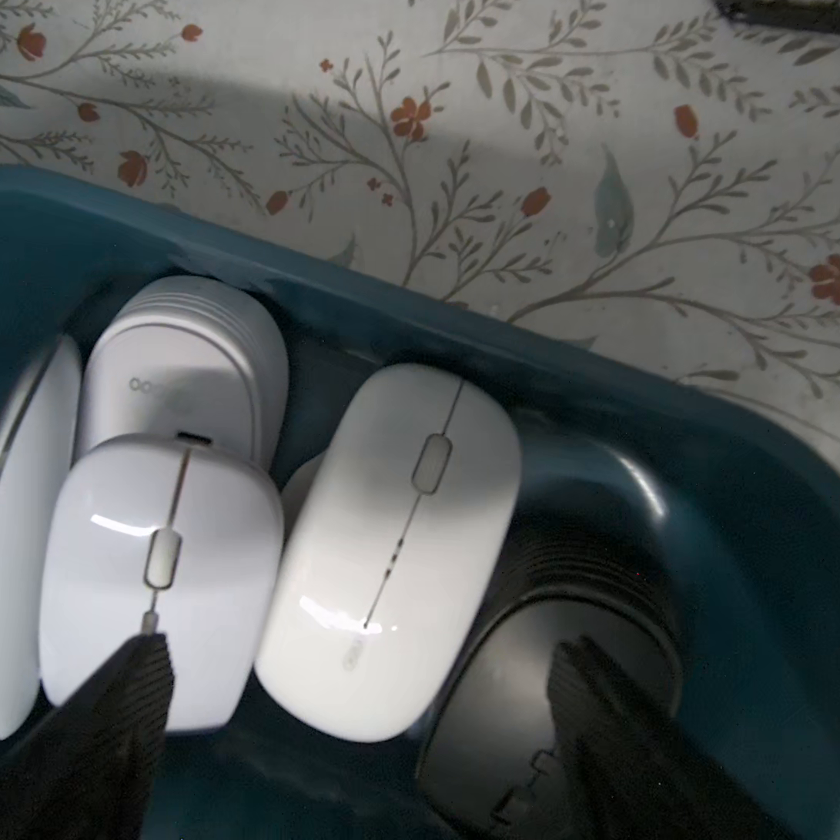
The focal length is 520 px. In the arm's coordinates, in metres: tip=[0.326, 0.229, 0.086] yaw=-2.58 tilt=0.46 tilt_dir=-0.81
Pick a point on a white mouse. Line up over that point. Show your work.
White mouse: pixel (406, 510)
Where the gripper would land: (382, 581)
Gap right in the picture ≈ 0.006 m
Gap up in the picture ≈ 0.017 m
Picture right, in the arm's axes = (cos(yaw), sin(yaw)) = (cos(-2.58), sin(-2.58)) = (-0.846, -0.533)
Picture up, in the arm's axes = (-sin(yaw), cos(yaw)) = (0.533, -0.846)
Move = gap right × picture right + gap up × picture up = 0.006 × (-0.846, -0.533) + 0.017 × (0.533, -0.846) = (0.004, -0.018) m
Target = tip + move = (0.326, 0.229) + (0.004, -0.018) = (0.330, 0.211) m
Distance to move = √(0.004² + (-0.018)²) = 0.018 m
Lined up to begin with (within 0.02 m)? 0.018 < 0.02, so yes
